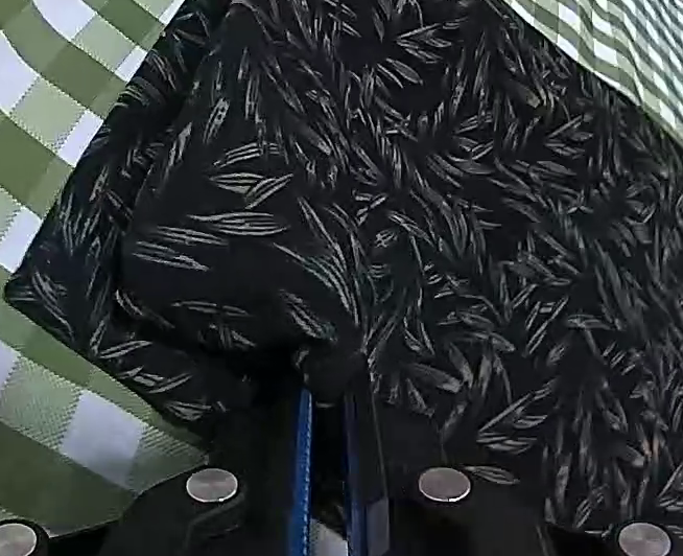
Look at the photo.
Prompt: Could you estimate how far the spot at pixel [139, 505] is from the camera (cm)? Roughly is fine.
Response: 8cm

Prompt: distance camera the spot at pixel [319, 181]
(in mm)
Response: 133mm

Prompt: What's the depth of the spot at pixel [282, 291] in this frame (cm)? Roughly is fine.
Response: 12cm

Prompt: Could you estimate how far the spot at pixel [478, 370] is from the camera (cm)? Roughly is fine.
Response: 14cm

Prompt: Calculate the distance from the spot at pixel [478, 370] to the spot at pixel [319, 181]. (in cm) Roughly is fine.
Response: 5cm

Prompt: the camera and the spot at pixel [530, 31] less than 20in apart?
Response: yes

